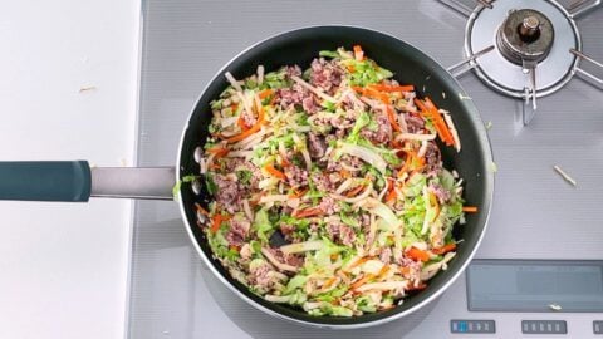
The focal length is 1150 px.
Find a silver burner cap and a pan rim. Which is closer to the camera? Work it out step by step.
Silver burner cap: pixel (525, 37), depth: about 102.4 cm
Pan rim: pixel (359, 322), depth: about 92.6 cm
Compare the depths: 92.6 < 102.4
Closer to the camera: pan rim
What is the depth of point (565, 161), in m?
1.035
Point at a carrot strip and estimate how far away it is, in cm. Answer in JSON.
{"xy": [440, 122], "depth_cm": 100.1}
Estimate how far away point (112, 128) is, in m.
1.050
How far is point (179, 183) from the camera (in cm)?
94.2
